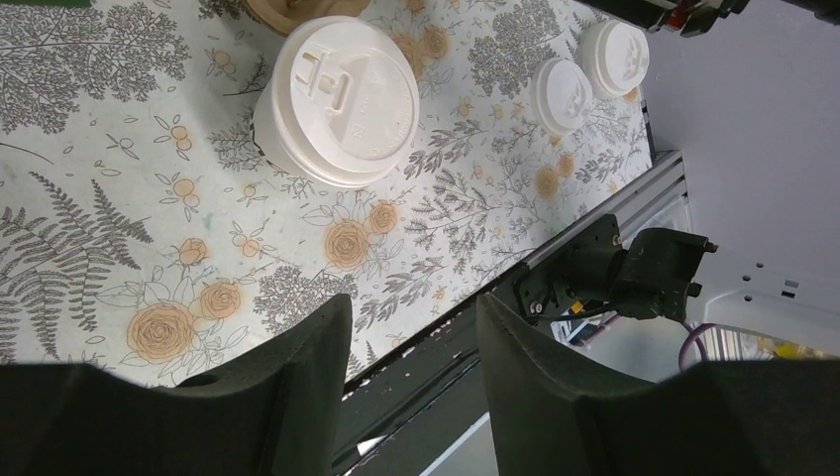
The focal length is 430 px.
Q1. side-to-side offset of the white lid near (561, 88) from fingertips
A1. It comes to 16 centimeters right.

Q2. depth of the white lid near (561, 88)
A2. Estimated at 48 centimeters.

